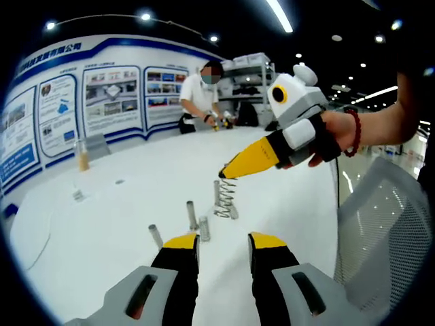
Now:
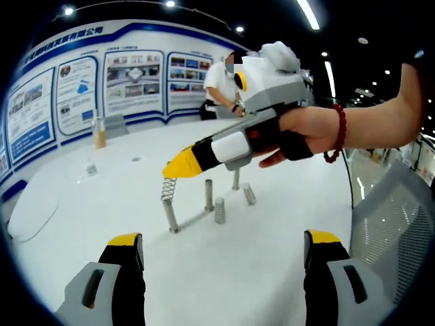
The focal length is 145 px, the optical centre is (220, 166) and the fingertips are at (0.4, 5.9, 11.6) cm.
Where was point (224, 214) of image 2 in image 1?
[208, 232]
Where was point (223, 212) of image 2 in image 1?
[208, 230]
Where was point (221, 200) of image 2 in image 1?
[204, 218]
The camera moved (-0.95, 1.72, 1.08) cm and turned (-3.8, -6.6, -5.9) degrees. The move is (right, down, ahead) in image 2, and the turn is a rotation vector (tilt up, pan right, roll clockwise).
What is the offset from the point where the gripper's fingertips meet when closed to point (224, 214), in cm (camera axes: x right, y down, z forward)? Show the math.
Match in image 1: (208, 232)
Lens distortion: small
Without the rotation = (208, 232) rotated by (3.8, 6.6, 5.9) degrees = (219, 220)
Disparity in y = 220 − 214 = 6 px, too small to triangulate
Depth by eye ≈ 22.9 cm
Right of the camera ≈ 0.5 cm
Down from the camera ≈ 8.0 cm
Offset = (right, down, depth) − fingertips = (0.5, 8.0, 22.9) − (0.4, 5.9, 11.6) = (0.1, 2.1, 11.3) cm
Is that point where the fingertips would close? no
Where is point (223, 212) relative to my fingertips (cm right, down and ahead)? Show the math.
Match in image 1: (208, 230)
Lens distortion: small
Without the rotation = (208, 230) rotated by (3.8, 6.6, 5.9) degrees = (219, 218)
Disparity in y = 218 − 212 = 6 px, too small to triangulate
Depth by eye ≈ 23.3 cm
Right of the camera ≈ 0.5 cm
Down from the camera ≈ 7.8 cm
Offset = (right, down, depth) − fingertips = (0.5, 7.8, 23.3) − (0.4, 5.9, 11.6) = (0.1, 1.9, 11.7) cm
Is that point where the fingertips would close? no
